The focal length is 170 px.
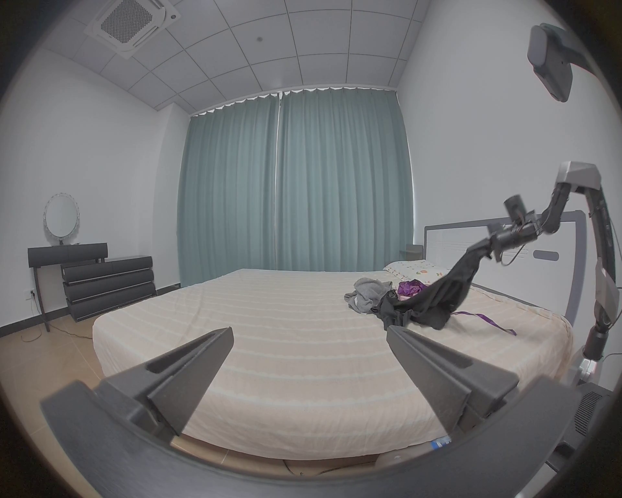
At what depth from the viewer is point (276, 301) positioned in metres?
0.841

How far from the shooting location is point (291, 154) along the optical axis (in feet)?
6.293

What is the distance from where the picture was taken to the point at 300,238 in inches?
77.81

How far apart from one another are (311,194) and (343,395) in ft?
6.252

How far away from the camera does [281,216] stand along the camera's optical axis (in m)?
1.982

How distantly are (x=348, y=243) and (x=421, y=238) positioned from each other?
84.7 centimetres

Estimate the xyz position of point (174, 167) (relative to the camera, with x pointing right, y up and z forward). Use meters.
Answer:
(-2.087, 1.257, 1.973)

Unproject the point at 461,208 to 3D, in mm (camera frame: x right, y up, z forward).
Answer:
(1154, 313, 997)

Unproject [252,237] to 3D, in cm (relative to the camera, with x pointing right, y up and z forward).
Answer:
(-72.9, 14.2, 203.3)

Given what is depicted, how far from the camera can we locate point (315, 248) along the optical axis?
1965mm

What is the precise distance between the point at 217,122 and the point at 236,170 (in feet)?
3.274

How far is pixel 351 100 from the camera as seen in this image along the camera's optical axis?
1.789 metres

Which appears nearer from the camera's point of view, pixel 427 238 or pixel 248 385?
pixel 248 385

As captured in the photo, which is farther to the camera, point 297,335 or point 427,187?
point 427,187

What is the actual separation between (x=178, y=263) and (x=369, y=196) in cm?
292.6

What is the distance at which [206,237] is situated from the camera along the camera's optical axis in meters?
2.120

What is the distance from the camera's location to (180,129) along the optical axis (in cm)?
191.4

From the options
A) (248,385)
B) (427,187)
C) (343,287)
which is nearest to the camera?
(248,385)

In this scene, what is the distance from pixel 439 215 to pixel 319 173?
4.522 ft

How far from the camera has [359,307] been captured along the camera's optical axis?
69.8 cm

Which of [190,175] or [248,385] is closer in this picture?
[248,385]

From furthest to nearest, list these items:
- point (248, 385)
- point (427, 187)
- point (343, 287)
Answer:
point (427, 187) > point (343, 287) > point (248, 385)

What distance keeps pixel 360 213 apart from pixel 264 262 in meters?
1.301
